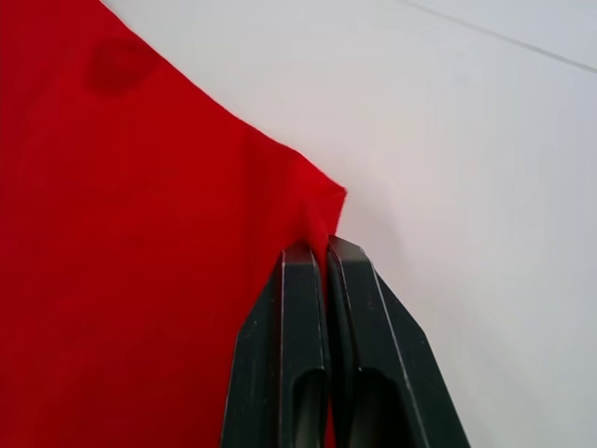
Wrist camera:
Q1. Depth to the spot at pixel column 333, row 310, please. Report lengths in centimeters.
A1. 6.8

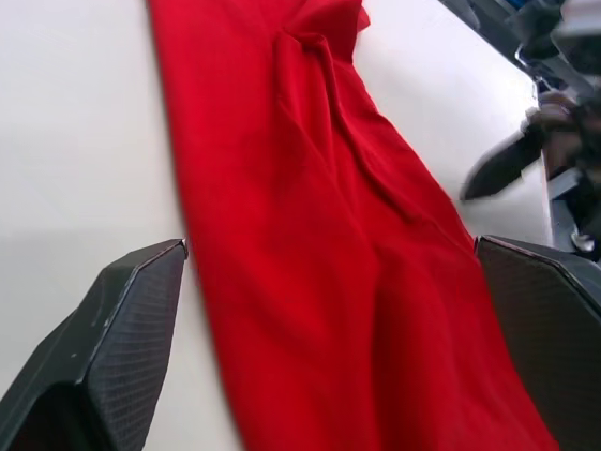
Q2. Depth to the spot at pixel column 309, row 71, please. Report lengths in centimeters.
A2. 27.1

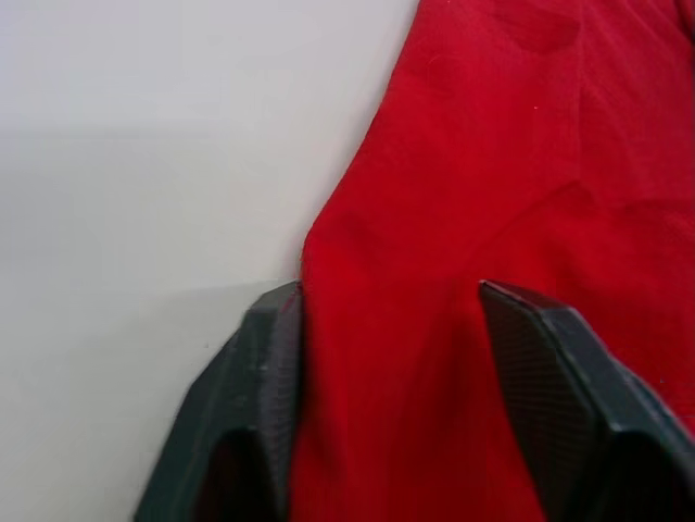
Q3. Depth to the spot at pixel column 543, row 264, please. Report lengths in centimeters.
A3. 11.8

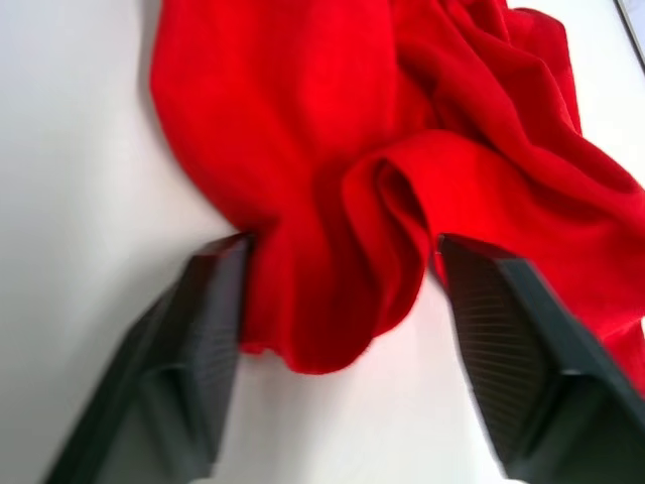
Q4. Depth to the spot at pixel column 461, row 199, please. Report lengths in centimeters.
A4. 12.5

